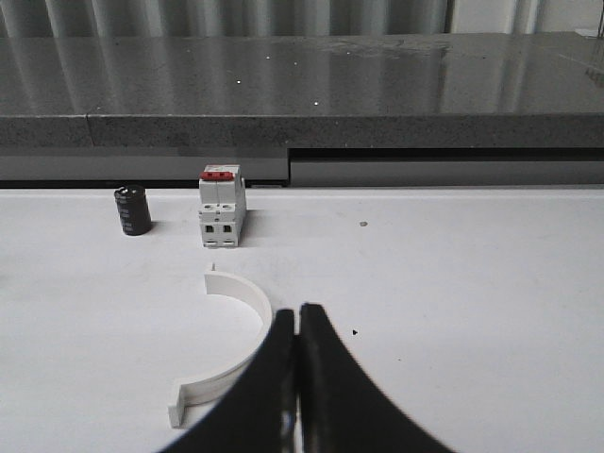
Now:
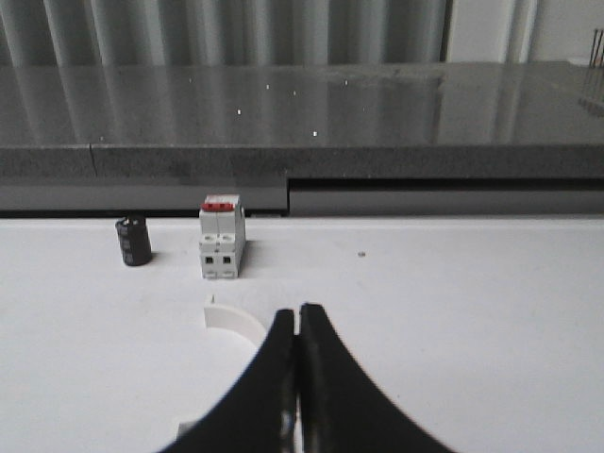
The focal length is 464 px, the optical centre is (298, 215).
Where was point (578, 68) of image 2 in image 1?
[586, 39]
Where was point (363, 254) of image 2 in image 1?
[365, 223]
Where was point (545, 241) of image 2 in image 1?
[549, 211]
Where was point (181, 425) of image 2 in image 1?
[183, 386]
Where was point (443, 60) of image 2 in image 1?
[447, 31]
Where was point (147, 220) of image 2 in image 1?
[146, 190]
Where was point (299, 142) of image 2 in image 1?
[300, 112]
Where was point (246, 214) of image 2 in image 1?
[247, 185]
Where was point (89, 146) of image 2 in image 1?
[85, 116]
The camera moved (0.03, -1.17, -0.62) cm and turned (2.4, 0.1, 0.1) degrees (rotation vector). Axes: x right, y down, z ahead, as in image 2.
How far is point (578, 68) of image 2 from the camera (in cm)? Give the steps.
Same point in image 1: (586, 39)
Lens distortion: small
Without the rotation = (586, 39) rotated by (-2.4, -0.1, -0.1) degrees = (580, 61)
Disparity in y = 61 - 68 = -7 px, too small to triangulate
Depth by eye: about 96.1 cm
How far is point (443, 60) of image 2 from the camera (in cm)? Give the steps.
Same point in image 1: (447, 31)
Lens distortion: small
Without the rotation = (447, 31) rotated by (-2.4, -0.1, -0.1) degrees = (444, 53)
Disparity in y = 53 - 60 = -7 px, too small to triangulate
Depth by eye: about 103.9 cm
